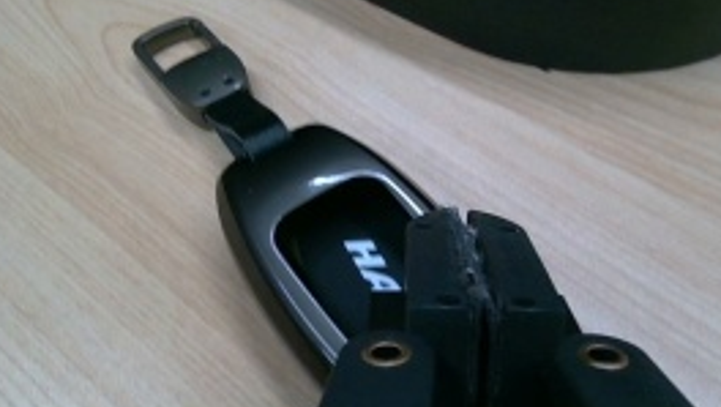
If you stretched a string from the spot at pixel x=132, y=165 straight to the spot at pixel x=318, y=189, how long would it be? (Unit: mm) Leave out the unit.
Answer:
65
Which lies at the greater depth: the spot at pixel x=569, y=200 or the spot at pixel x=563, y=375?
Answer:
spot at pixel x=569, y=200
Which has more distance from the camera: the spot at pixel x=132, y=165 or the spot at pixel x=318, y=189?
Answer:
spot at pixel x=132, y=165
